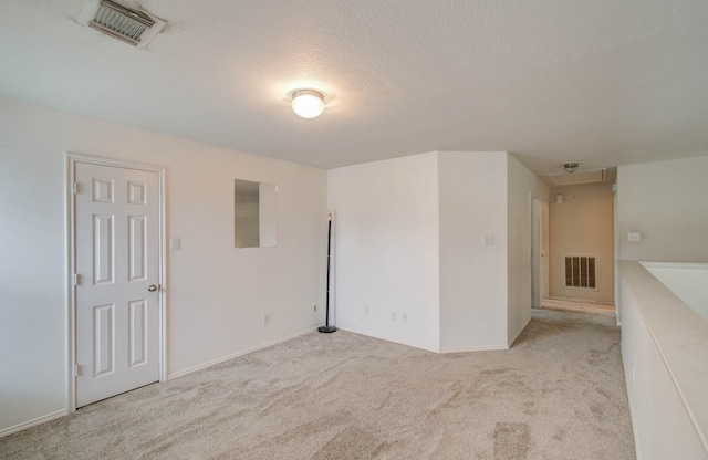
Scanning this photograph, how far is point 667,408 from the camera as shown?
1.08 m

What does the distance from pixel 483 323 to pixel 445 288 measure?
647 mm

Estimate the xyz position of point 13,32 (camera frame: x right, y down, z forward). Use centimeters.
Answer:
(-160, -93, 152)

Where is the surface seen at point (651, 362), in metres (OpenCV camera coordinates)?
(1.37, 0.61, 1.49)

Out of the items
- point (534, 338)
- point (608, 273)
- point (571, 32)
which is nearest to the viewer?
point (571, 32)

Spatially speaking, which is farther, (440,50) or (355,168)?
(355,168)

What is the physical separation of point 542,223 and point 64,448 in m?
7.15

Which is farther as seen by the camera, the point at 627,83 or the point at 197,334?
the point at 197,334

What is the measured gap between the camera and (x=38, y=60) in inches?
70.2

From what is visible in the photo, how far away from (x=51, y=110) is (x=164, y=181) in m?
0.92

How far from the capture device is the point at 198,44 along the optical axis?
162cm

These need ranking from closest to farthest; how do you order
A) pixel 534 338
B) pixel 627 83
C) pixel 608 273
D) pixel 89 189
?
pixel 627 83 → pixel 89 189 → pixel 534 338 → pixel 608 273

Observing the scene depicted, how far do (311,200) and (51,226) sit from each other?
9.15 feet

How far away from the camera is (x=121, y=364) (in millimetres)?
2828

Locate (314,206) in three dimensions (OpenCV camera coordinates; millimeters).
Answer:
(-571, -346, 4707)

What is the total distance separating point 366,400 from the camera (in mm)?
2688

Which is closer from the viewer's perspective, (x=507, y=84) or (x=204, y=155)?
(x=507, y=84)

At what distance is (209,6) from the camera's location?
135 centimetres

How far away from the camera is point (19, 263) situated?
2344 mm

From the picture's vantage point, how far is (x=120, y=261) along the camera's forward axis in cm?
284

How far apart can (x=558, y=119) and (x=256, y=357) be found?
377 centimetres

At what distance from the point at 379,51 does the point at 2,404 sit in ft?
11.2

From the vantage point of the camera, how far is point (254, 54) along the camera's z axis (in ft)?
5.63
